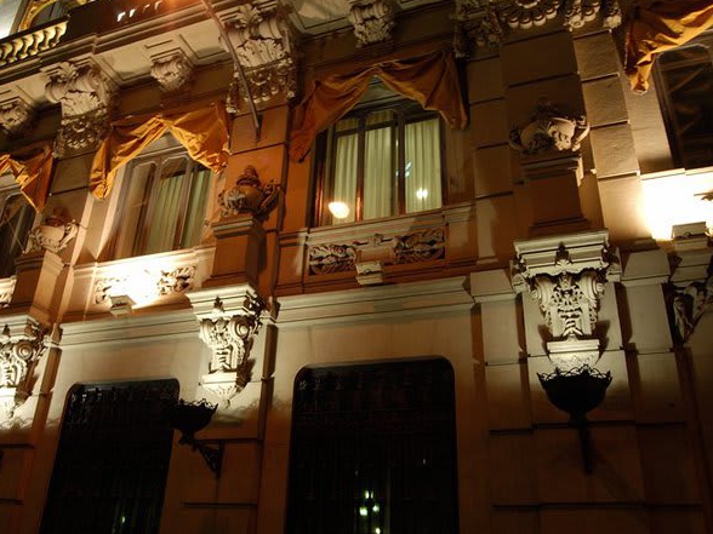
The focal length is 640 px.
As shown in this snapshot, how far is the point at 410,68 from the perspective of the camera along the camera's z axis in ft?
33.1

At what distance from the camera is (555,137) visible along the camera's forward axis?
319 inches

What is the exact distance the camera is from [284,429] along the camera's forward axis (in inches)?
336

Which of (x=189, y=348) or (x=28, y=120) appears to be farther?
(x=28, y=120)

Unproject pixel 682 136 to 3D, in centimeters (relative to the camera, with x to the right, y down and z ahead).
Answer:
(447, -180, 897)

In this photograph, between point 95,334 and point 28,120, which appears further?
point 28,120

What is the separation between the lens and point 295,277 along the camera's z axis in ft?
31.1

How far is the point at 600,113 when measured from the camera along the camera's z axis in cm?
895

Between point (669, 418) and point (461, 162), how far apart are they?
449 centimetres

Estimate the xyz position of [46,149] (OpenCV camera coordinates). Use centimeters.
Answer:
(-618, -235, 1238)

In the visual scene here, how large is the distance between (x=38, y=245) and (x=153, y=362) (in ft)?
10.7

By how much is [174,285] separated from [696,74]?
27.9 feet

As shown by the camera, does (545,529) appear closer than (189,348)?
Yes

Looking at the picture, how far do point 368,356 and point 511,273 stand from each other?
7.14 feet

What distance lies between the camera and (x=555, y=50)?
9191 millimetres

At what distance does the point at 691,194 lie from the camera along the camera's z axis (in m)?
8.13

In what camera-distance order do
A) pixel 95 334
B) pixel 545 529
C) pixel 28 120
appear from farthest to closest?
pixel 28 120 → pixel 95 334 → pixel 545 529

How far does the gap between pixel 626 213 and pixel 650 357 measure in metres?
1.88

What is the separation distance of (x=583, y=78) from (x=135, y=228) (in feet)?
26.4

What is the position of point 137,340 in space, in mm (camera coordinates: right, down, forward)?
(-3478, 1175, 9944)

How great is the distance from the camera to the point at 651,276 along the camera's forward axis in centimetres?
742

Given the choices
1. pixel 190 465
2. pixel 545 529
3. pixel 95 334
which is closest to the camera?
pixel 545 529

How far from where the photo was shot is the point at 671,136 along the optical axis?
354 inches
